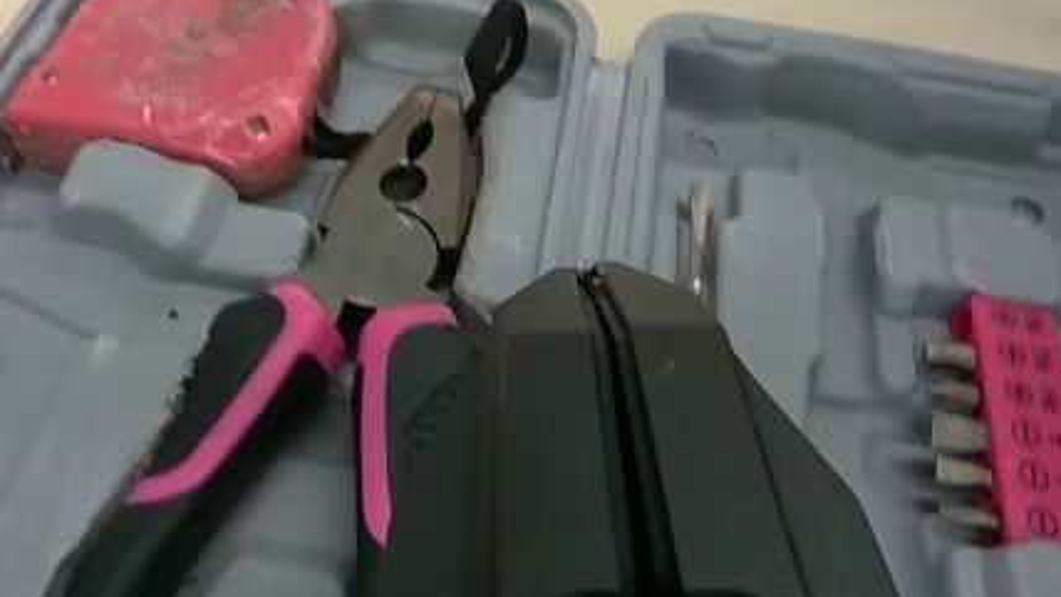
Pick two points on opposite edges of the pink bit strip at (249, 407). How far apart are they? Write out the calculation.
Real span ~ 3.5 cm
Edges: (191, 492), (319, 306)
Apparent span = sqrt((319 - 191)**2 + (492 - 306)**2) = 226 px
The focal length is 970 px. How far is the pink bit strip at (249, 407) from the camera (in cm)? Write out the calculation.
Distance = focal length * real span / apparent span = 970 * 3.5 / 226 = 15.0 cm
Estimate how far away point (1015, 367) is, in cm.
16.8
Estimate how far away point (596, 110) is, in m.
0.20
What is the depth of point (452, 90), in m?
0.20
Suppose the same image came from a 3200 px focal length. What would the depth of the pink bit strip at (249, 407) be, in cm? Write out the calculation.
Distance = focal length * real span / apparent span = 3200 * 3.5 / 226 = 49.6 cm
